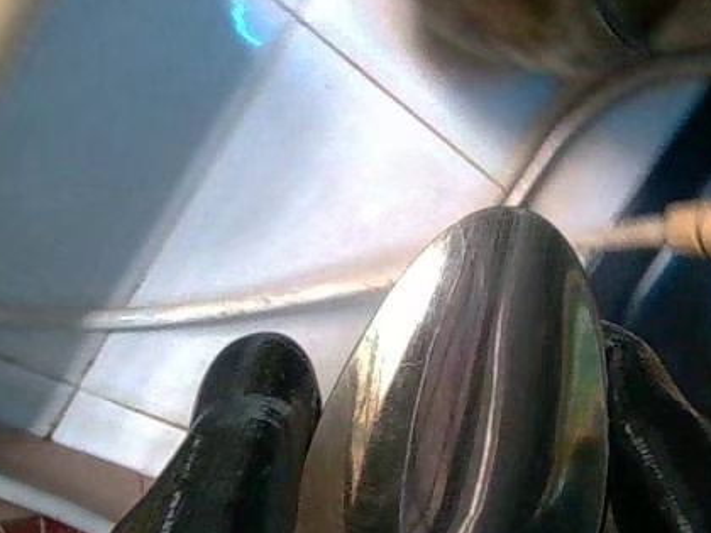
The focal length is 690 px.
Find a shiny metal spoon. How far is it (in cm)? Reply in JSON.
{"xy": [452, 486], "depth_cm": 7.3}
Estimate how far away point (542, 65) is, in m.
0.399
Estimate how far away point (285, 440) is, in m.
0.074
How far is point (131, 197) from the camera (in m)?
0.367
